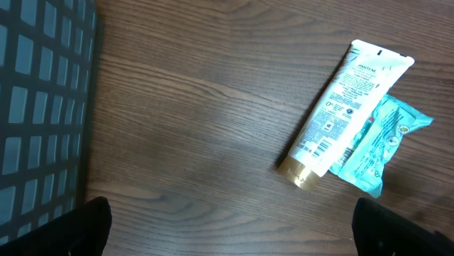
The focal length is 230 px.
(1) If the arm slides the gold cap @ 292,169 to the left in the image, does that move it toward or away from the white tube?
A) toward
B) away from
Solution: B)
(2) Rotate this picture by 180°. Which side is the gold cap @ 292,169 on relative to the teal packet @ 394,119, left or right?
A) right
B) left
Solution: A)
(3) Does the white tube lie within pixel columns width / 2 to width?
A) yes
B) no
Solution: A)
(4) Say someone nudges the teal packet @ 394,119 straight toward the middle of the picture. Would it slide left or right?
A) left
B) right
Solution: A)
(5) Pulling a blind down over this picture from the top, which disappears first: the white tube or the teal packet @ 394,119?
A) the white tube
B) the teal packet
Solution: A)
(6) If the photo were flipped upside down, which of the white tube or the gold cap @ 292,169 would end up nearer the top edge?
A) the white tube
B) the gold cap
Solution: B)
